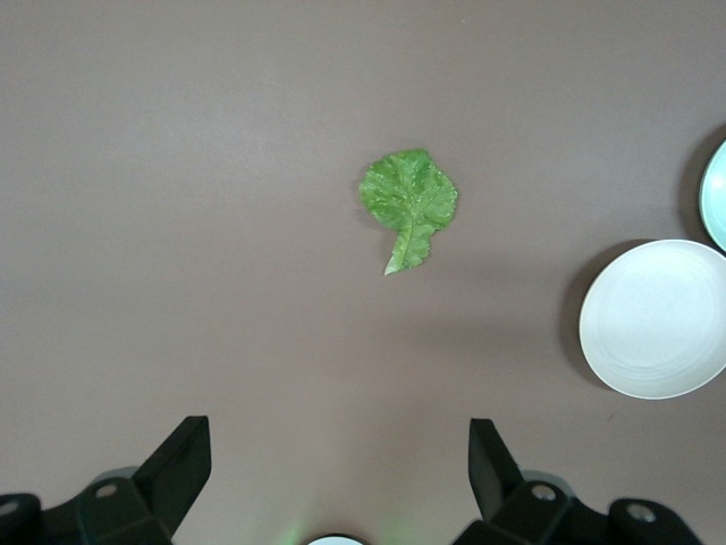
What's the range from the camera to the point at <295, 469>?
About 67.7 centimetres from the camera.
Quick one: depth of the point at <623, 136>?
57.7 centimetres or so.
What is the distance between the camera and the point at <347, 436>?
It's 66.4 centimetres away.
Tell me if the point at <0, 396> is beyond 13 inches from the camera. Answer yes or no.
Yes.
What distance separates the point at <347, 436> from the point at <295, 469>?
Roughly 9.9 centimetres.
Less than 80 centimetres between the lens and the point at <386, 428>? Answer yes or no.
Yes.
